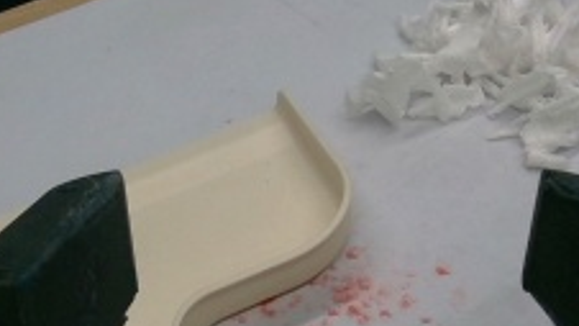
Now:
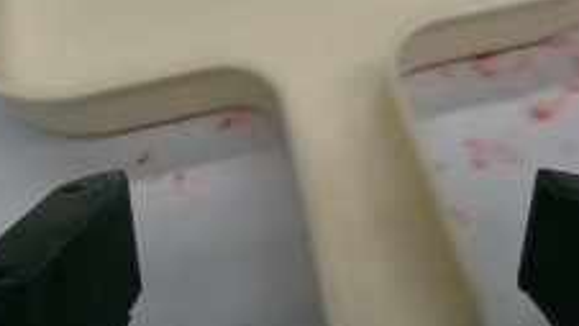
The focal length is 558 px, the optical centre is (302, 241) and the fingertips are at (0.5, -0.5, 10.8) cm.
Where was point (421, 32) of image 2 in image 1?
[199, 303]
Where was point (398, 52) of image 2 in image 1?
[179, 325]
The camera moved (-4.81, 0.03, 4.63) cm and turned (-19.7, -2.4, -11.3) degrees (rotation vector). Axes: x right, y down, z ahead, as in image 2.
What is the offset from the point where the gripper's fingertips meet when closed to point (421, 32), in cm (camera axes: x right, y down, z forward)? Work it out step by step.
In image 1: (199, 303)
Lens distortion: small
Without the rotation = (199, 303) rotated by (19.7, 2.4, 11.3) degrees = (230, 90)
Shift in x = 230 - 421 = -191 px
Pixels from centre = 230 - 302 = -72 px
Depth = (focal length * move right - pixels from centre * move ahead) / shift = (558 * (-4.81) - (-72) * 4.63) / (-191) = (-2683.98 - (-333.36)) / (-191) = -2350.62 / (-191) = 12.3 cm
Right of the camera = (x - centre x) * depth / focal length = (421 - 302) * 12.3 / 558 = 2.6 cm
Down from the camera = (y - centre y) * depth / focal length = (32 - 241) * 12.3 / 558 = -4.6 cm
From the fingertips = (right, down, depth) - fingertips = (2.6, -4.6, 12.3) - (0.5, -0.5, 10.8) = (2.1, -4.1, 1.5) cm
Is that point where the fingertips would close? no
